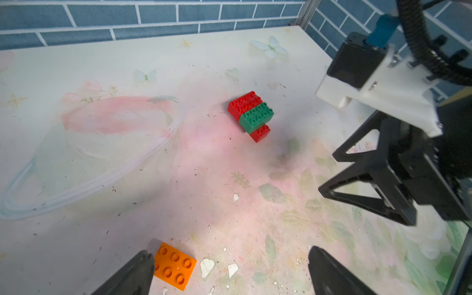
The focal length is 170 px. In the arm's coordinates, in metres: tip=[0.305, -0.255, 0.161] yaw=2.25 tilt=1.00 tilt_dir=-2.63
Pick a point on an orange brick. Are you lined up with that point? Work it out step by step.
Orange brick: at (173, 266)
Spot straight below the gripper: (203, 254)
Gap right in the image ≈ -0.035 m
Gap up in the image ≈ -0.012 m
Image right, in the arm's axes = (cos(yaw), sin(yaw)) = (cos(2.25), sin(2.25)) = (-0.628, 0.778)
Image up, in the arm's axes = (-sin(yaw), cos(yaw)) = (-0.778, -0.628)
Move = gap right · image right + gap up · image up = -0.035 · (-0.628, 0.778) + (-0.012) · (-0.778, -0.628) = (0.031, -0.020) m
Goal = tip + move = (0.305, -0.255) + (0.031, -0.020) = (0.336, -0.275) m
Distance to move = √(0.031² + (-0.020)²) = 0.037 m
Lined up (within 0.02 m)? 0.037 ≥ 0.02, so no
